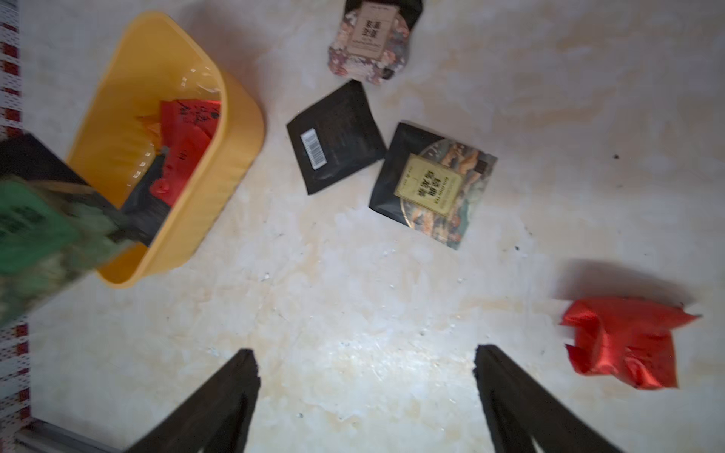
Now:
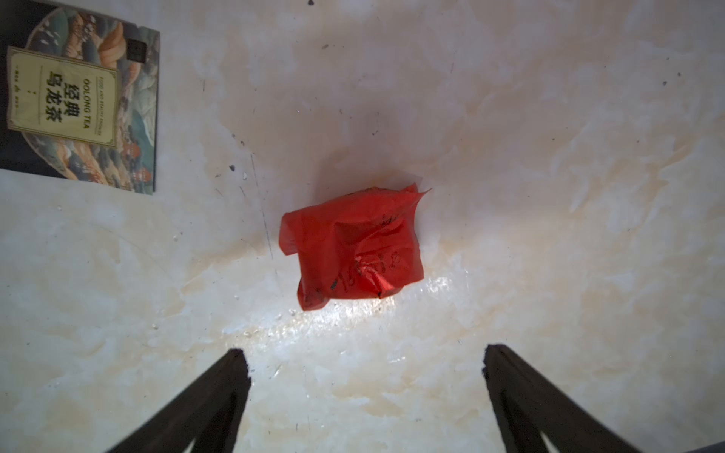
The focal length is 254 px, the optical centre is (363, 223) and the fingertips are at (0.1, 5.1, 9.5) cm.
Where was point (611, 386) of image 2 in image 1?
out of view
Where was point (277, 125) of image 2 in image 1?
[562, 229]
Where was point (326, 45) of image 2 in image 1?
[620, 185]
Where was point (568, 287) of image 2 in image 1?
out of view
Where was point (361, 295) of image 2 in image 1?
[622, 378]
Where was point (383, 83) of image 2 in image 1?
[665, 220]
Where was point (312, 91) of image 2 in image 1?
[599, 214]
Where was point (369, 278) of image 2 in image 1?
[633, 368]
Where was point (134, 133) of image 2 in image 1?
[460, 212]
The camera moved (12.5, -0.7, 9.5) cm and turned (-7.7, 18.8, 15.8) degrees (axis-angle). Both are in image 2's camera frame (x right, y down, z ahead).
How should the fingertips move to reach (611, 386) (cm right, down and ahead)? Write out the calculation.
Match in image 1: out of view, so can't triangulate
Depth by eye ≈ 18.2 cm
Right of the camera ≈ 17.8 cm
Down from the camera ≈ 10.9 cm
Offset = (right, down, depth) - fingertips = (17.8, 10.9, 18.2) - (0.1, 5.1, 9.5) = (17.7, 5.8, 8.7) cm
Would the fingertips close on that exact spot? no
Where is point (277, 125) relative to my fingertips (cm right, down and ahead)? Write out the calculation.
Match in image 1: (562, 229)
Lens distortion: small
With the camera's turn undone = (562, 229) rotated by (7.7, -18.8, -15.8) degrees = (446, 161)
Shift in x = 446 - 277 = 169 px
Pixels from centre = 446 - 363 = 83 px
Depth = (focal length × move right - pixels from centre × move ahead) / shift = (254 × 12.5 - 83 × 9.5) / 169 = (3175 - 788.5) / 169 = 2386.5 / 169 = 14.1 cm
Right of the camera ≈ -4.8 cm
Down from the camera ≈ -5.1 cm
Offset = (right, down, depth) - fingertips = (-4.8, -5.1, 14.1) - (0.1, 5.1, 9.5) = (-4.9, -10.2, 4.6) cm
Would the fingertips close on that exact spot? no
